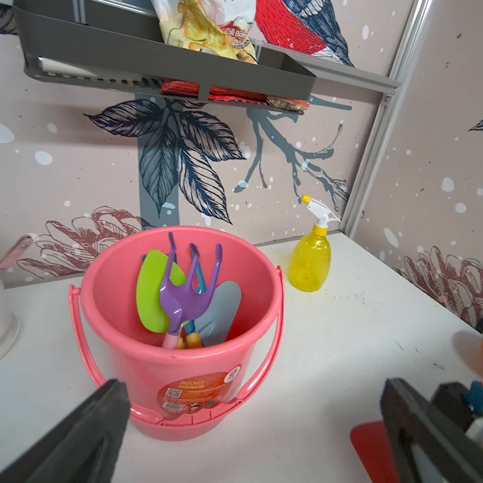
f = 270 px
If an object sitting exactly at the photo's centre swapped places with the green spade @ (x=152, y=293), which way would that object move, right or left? left
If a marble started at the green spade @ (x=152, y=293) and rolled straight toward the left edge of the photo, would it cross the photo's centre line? no
